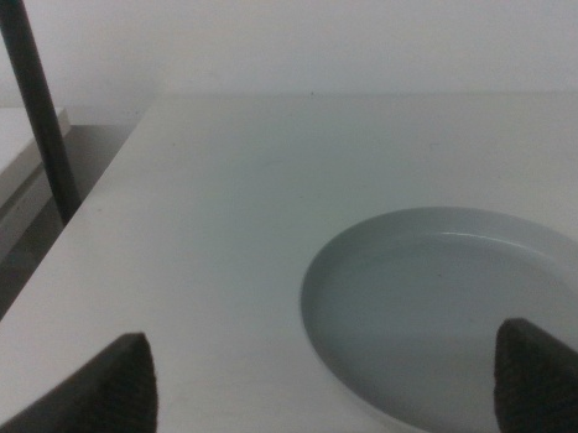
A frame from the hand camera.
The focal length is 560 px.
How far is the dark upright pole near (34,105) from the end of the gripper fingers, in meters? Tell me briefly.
My estimate: 0.368 m.
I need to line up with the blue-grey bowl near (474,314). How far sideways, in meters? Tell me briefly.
Estimate: 0.089 m to the right.
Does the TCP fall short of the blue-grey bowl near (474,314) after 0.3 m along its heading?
no
